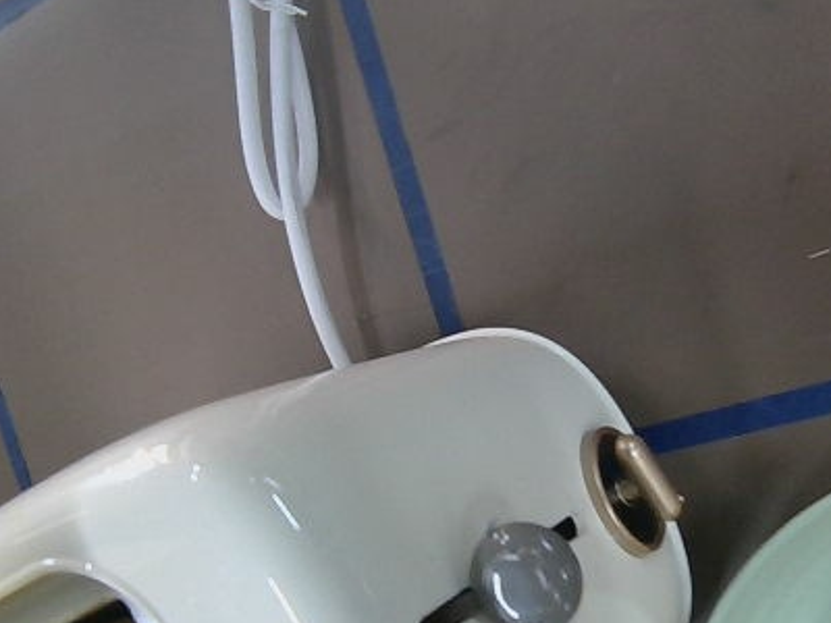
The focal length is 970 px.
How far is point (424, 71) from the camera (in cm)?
32.3
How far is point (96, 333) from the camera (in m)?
0.411
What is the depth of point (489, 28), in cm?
31.0
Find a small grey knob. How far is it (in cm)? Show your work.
Location: (526, 567)
Opposite edges: (472, 579), (580, 579)
Size in pixels = 580 − 472 = 108 px
Actual size ≈ 2.2 cm
Distance = focal length × actual size ÷ size in pixels = 970 × 2.2 ÷ 108 = 19.8 cm
